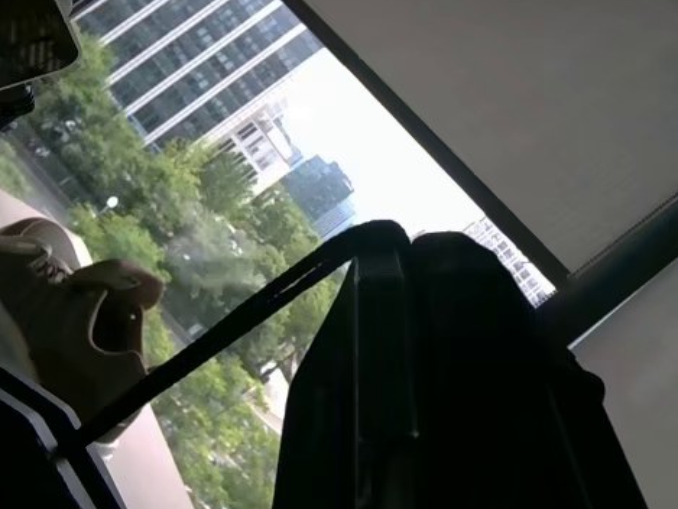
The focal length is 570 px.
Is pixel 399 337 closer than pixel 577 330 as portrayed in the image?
Yes

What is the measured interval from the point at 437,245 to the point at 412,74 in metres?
0.698

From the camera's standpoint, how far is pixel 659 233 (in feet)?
2.002

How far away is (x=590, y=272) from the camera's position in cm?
62.0

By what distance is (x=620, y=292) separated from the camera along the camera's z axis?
2.013ft

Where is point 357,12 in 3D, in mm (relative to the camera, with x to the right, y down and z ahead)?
(26, -341, 784)

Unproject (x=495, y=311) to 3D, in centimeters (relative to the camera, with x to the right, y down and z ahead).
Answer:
(1.9, 0.7, 7.0)

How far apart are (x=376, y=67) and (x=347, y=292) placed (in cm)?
72.8

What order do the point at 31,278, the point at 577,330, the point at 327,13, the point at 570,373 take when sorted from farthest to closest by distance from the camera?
1. the point at 327,13
2. the point at 577,330
3. the point at 31,278
4. the point at 570,373

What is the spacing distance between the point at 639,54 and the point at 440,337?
28.62 inches

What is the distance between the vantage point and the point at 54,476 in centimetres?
9.4

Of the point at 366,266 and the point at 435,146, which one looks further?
the point at 435,146

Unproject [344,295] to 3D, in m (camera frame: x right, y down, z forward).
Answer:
(0.001, 0.005, 0.076)

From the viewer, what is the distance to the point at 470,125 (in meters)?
0.697

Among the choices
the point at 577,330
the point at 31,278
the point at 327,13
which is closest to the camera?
the point at 31,278

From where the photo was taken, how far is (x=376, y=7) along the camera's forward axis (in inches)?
30.56

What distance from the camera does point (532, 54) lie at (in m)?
0.693

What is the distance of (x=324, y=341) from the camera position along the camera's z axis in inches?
2.84

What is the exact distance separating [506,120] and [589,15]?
0.567 feet

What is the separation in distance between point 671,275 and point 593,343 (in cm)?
11.6

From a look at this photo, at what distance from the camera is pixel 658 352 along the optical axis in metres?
0.614

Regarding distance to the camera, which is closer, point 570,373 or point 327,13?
point 570,373

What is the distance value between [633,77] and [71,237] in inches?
25.20
